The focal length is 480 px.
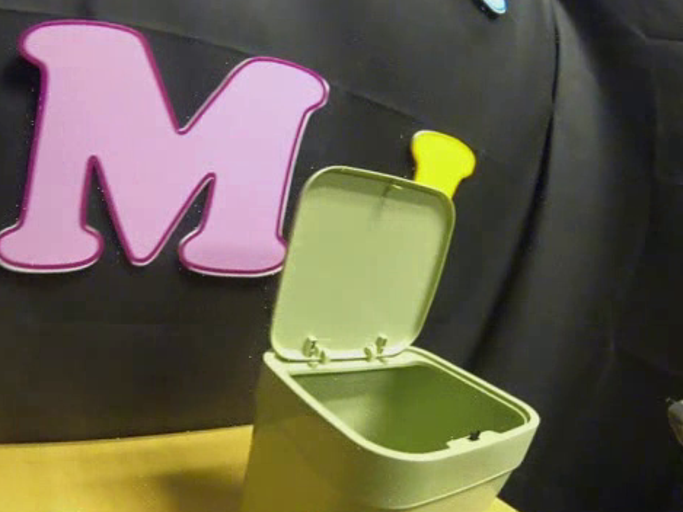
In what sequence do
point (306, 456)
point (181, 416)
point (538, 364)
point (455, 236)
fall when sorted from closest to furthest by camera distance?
point (306, 456) → point (181, 416) → point (455, 236) → point (538, 364)

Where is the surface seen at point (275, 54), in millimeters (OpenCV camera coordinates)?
(-59, -283, 527)

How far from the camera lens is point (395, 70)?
2.143 ft

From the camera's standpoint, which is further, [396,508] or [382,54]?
[382,54]

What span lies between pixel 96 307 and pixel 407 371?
0.362 m

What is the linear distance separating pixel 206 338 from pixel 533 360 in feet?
2.513

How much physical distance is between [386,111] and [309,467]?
21.49 inches

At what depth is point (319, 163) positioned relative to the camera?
1.976 ft

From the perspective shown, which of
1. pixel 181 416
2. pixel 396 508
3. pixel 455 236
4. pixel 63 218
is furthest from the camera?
pixel 455 236

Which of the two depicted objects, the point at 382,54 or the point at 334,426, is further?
the point at 382,54

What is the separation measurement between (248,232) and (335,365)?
224 millimetres

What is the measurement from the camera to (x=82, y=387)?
49.5cm

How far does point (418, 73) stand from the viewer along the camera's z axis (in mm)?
689

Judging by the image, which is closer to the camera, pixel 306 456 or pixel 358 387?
pixel 306 456

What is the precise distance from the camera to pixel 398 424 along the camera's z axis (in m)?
0.509

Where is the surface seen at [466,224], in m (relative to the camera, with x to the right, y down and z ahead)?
(0.233, -0.069, 0.840)

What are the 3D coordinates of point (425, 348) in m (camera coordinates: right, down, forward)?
(0.169, 0.192, 0.878)

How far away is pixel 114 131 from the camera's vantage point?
0.424 metres

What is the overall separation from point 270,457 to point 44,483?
340 millimetres

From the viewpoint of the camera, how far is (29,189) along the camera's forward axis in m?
0.384

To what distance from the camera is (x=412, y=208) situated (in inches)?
18.18

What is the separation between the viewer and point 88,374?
1.623ft

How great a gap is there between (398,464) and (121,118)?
43.3cm
